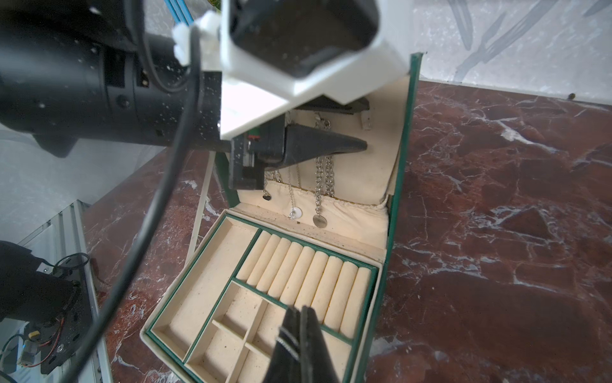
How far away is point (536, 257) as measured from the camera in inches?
9.12

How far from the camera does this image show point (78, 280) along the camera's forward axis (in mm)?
390

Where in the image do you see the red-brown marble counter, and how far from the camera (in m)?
(497, 232), 0.256 m

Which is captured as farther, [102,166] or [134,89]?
[102,166]

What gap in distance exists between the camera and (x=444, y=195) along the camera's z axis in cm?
30.0

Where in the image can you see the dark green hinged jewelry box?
(379, 291)

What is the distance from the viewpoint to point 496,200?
27.6cm

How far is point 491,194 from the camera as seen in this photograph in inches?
11.14

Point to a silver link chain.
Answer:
(323, 178)

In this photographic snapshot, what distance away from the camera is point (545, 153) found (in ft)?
0.963

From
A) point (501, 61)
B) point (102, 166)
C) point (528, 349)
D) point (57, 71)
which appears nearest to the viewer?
point (57, 71)

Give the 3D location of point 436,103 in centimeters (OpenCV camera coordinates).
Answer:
(26.1, -15.9, 40.8)

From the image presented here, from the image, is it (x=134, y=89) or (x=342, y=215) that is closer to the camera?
(x=134, y=89)

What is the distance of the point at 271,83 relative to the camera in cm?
6.5

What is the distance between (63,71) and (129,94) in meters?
0.025

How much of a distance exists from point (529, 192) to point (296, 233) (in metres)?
0.298

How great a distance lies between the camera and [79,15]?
0.093m

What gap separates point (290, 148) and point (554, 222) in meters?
0.325

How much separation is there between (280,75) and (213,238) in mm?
273

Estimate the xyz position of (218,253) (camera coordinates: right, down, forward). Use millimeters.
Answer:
(-112, 79, 300)
